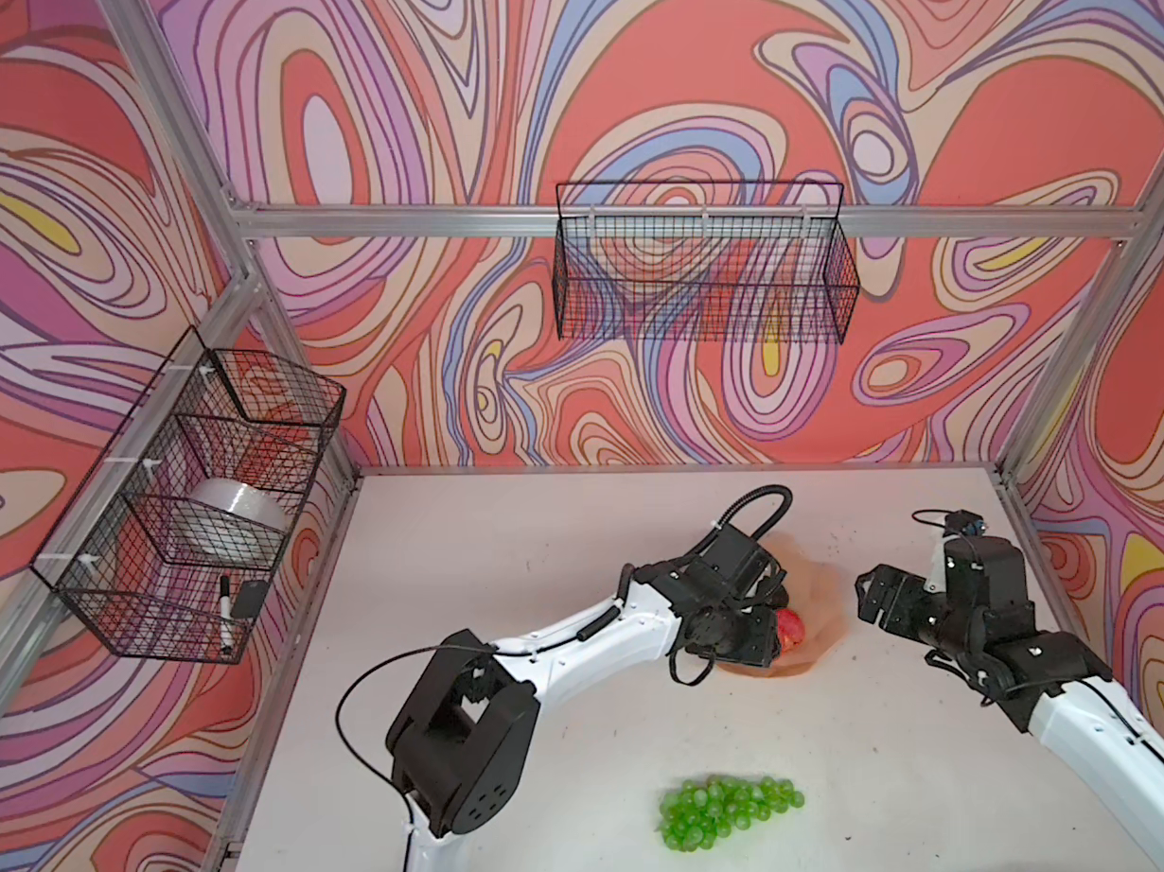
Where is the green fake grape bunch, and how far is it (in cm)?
(701, 811), 80.9 cm
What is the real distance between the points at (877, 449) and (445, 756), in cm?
100.1
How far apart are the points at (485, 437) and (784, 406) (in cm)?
52.3
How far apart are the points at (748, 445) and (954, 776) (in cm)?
63.8
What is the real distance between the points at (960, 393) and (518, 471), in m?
0.783
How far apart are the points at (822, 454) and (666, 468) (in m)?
0.289
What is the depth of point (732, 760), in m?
0.903
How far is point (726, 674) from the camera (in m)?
0.913
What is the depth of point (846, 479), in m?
1.265
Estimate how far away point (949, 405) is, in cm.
119.8
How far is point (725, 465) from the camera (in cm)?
128.2
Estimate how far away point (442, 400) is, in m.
1.169
